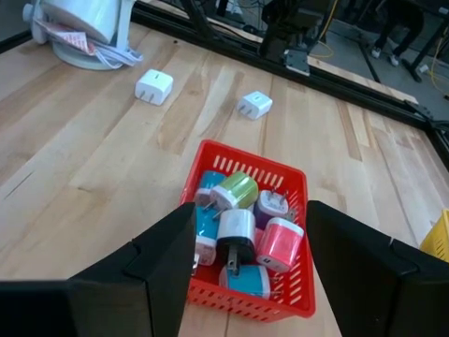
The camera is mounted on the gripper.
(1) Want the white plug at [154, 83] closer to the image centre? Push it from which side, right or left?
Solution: Left.
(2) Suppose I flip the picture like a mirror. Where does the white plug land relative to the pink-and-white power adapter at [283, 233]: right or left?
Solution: Right.
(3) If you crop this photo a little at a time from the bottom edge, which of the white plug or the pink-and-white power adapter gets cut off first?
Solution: The pink-and-white power adapter.
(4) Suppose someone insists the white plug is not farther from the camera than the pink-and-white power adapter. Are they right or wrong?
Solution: Wrong.
